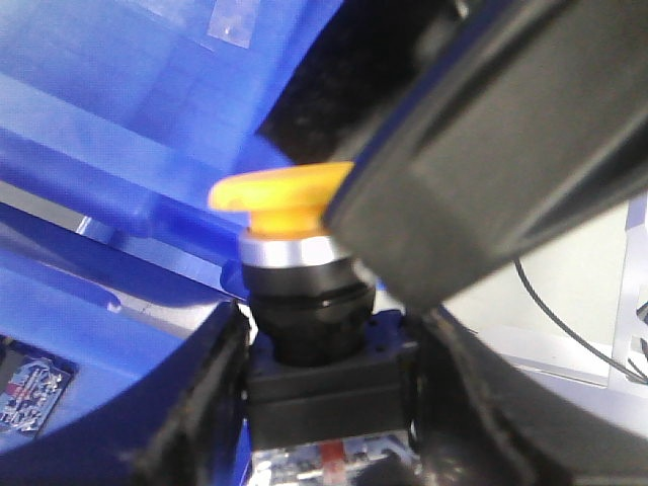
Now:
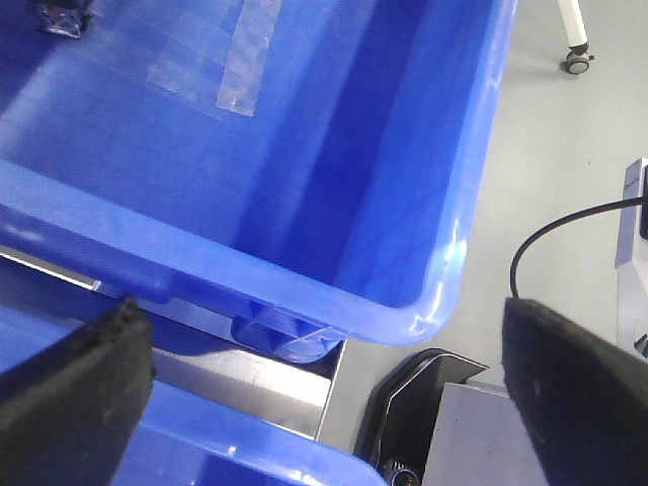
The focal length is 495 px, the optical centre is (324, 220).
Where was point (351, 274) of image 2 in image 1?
hidden
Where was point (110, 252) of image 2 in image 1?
[80, 170]
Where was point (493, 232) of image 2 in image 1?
hidden
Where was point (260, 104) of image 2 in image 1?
[257, 36]
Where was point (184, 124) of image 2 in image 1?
[172, 51]
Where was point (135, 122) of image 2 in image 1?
[117, 46]
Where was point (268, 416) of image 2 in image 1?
hidden
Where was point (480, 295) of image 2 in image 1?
hidden
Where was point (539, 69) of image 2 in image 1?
hidden
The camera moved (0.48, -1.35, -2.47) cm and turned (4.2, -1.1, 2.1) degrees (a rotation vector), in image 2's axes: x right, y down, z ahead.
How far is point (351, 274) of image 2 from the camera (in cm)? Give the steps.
Same point in image 1: hidden, so can't triangulate
Depth by eye ≈ 32.9 cm
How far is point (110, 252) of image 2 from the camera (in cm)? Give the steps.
Same point in image 1: (80, 170)
Lens distortion: small
Corrected for the turn = (80, 170) rotated by (-4.2, 1.1, -2.1) degrees = (92, 215)
Parallax in y = 215 − 252 = -37 px
Pixels from centre = 215 − 220 = -5 px
Depth = (focal length × move down − pixels from centre × move ahead) / parallax = (495 × (-1.35) − (-5) × (-2.47)) / (-37) = (-668.25 − 12.35) / (-37) = -680.6 / (-37) = 18.4 cm
